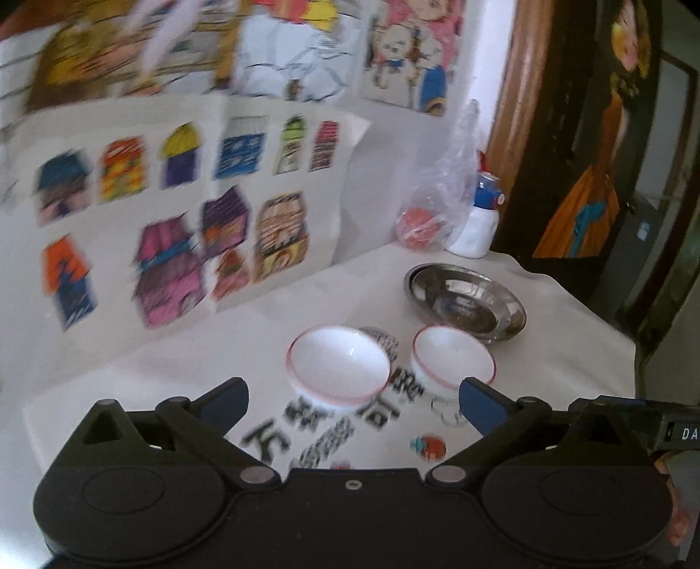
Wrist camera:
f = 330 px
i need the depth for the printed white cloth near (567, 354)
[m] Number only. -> 0.385
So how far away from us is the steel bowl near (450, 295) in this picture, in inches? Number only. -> 17.3
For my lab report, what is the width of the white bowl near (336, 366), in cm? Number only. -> 8.8
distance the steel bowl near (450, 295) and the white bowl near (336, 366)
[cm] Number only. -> 22.0
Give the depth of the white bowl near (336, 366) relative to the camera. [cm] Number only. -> 29.4
